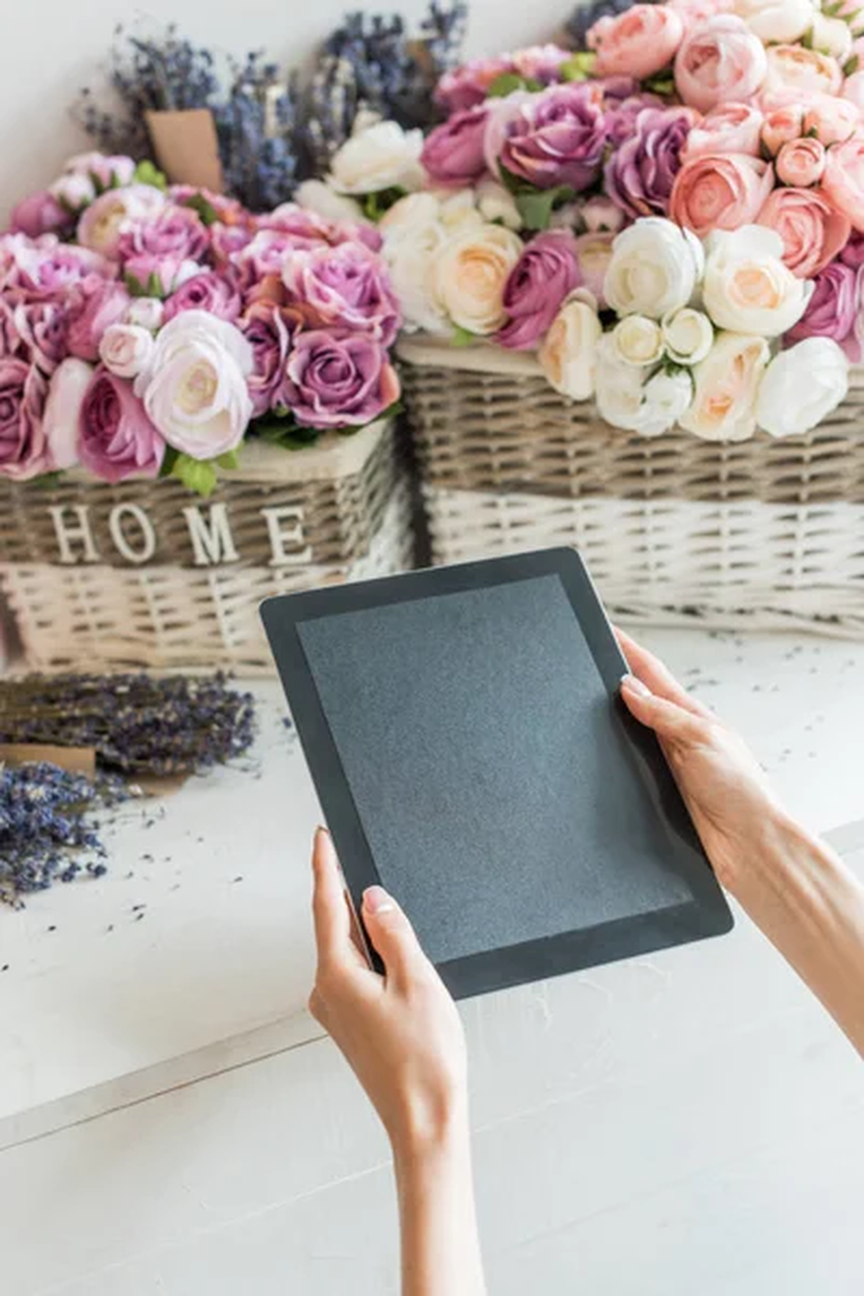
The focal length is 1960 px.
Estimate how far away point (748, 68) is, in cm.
119.9
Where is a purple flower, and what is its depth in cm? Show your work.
Position in the image: (538, 288)
Edge pixels: (510, 348), (564, 230)
Size in pixels = sqrt((564 - 510)^2 + (348 - 230)^2) = 130 px
Actual size: about 8.1 cm
Depth = focal length * actual size / size in pixels = 1960 * 8.1 / 130 = 122.1 cm
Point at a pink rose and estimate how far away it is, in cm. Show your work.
Position in the image: (117, 433)
Edge pixels: (96, 372), (135, 476)
Size in pixels = sqrt((135 - 96)^2 + (476 - 372)^2) = 111 px
Actual size: about 6.9 cm
Depth = focal length * actual size / size in pixels = 1960 * 6.9 / 111 = 121.8 cm
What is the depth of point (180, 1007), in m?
1.08
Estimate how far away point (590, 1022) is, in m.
1.11
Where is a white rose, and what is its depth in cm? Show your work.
Position in the image: (199, 385)
Edge pixels: (195, 312), (201, 459)
Size in pixels = sqrt((201 - 195)^2 + (459 - 312)^2) = 147 px
Actual size: about 9.0 cm
Depth = focal length * actual size / size in pixels = 1960 * 9.0 / 147 = 120.0 cm
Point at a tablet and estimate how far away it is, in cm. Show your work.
Position in the image: (491, 770)
Edge pixels: (344, 588), (642, 951)
Size in pixels = sqrt((642 - 344)^2 + (951 - 588)^2) = 470 px
Actual size: about 25.4 cm
Depth = focal length * actual size / size in pixels = 1960 * 25.4 / 470 = 105.9 cm
